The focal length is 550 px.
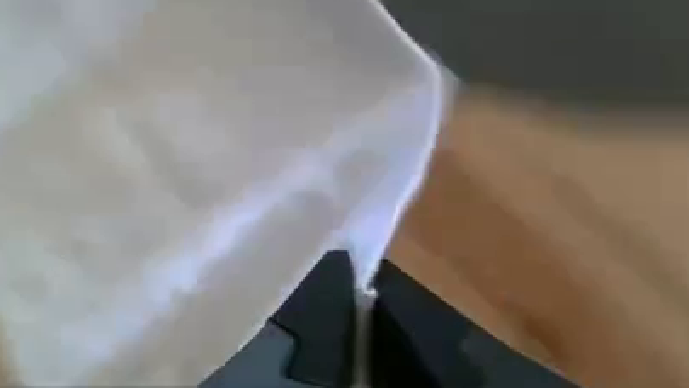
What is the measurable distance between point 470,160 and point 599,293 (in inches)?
2.49

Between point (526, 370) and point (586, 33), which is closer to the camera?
point (526, 370)

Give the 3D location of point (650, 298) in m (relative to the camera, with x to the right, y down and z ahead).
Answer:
(0.102, 0.035, 0.193)

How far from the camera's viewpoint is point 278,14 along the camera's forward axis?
0.741 ft

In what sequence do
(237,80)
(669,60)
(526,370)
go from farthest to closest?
(237,80) > (669,60) > (526,370)

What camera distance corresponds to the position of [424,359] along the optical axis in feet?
0.22

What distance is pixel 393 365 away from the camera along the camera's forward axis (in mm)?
80

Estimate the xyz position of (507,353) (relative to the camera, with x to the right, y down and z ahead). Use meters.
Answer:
(0.020, 0.019, 0.069)

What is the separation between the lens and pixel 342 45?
0.22m

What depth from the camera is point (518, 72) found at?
20.3 centimetres

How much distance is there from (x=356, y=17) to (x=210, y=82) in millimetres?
68

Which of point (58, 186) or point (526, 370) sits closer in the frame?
point (526, 370)

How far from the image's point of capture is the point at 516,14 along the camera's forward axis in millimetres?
204

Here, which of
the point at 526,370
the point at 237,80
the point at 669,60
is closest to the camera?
the point at 526,370

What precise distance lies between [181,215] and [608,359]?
173 millimetres

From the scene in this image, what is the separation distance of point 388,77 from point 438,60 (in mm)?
19

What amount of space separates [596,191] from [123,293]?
198mm

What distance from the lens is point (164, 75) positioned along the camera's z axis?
0.784 ft

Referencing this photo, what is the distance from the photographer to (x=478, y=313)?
207 millimetres

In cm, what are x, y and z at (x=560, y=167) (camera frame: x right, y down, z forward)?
(7.6, -0.9, 20.0)

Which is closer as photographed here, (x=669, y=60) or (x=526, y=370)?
(x=526, y=370)

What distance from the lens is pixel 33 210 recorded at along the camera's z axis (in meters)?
0.26
